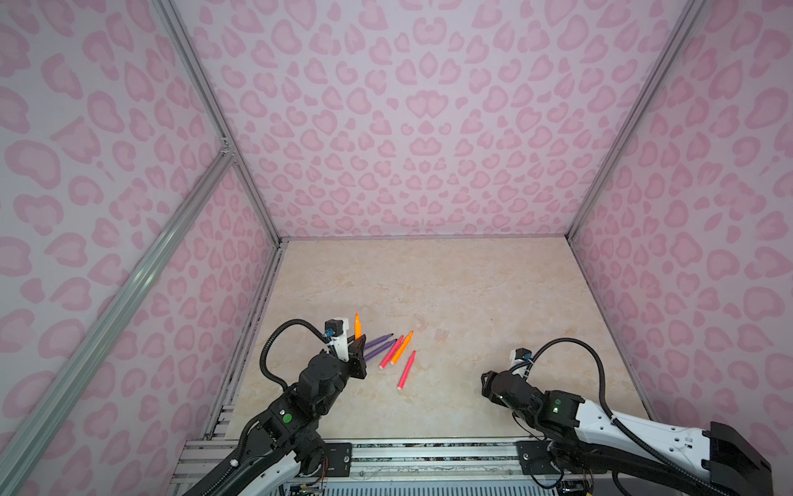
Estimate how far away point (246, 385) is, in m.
0.872
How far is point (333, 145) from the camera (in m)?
0.973
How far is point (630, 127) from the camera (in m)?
0.901
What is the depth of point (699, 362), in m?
0.739
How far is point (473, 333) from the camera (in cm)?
96.5
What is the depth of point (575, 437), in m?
0.576
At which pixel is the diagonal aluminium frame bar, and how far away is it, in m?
(85, 341), 0.529 m
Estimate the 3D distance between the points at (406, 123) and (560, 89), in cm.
43.9
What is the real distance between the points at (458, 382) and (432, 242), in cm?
54.8
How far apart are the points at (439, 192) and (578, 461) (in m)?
0.852
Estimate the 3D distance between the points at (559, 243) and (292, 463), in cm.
113.4
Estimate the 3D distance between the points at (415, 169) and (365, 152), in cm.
17.5
